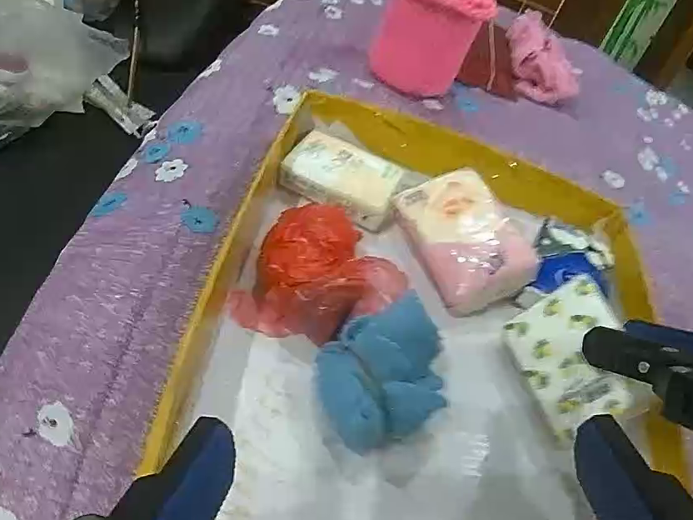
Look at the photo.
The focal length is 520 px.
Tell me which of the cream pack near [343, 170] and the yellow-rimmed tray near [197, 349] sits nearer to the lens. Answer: Should be the yellow-rimmed tray.
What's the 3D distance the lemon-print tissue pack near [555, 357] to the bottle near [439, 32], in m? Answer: Somewhere around 0.260 m.
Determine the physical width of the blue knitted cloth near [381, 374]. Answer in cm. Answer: Best guess: 5.3 cm.
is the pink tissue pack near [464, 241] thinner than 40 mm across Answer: No.
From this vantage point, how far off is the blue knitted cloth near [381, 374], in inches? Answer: Somewhere near 7.8 in.
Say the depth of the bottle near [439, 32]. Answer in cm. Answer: It's 36.0 cm away.
